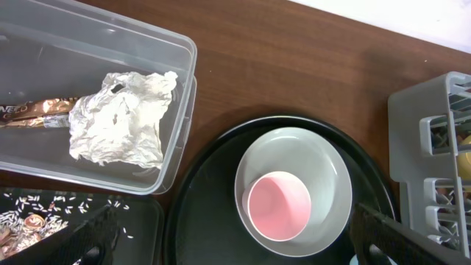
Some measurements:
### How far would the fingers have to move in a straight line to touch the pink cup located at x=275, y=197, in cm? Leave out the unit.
27.6

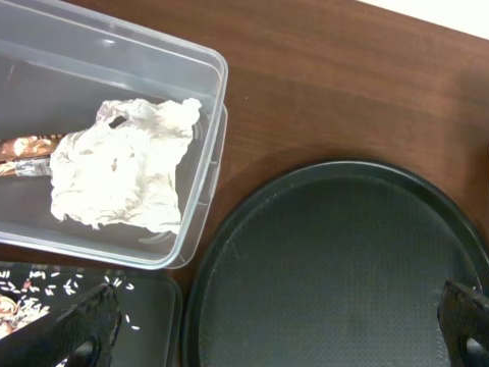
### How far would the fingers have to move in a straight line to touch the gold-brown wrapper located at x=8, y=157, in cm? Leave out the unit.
32.2

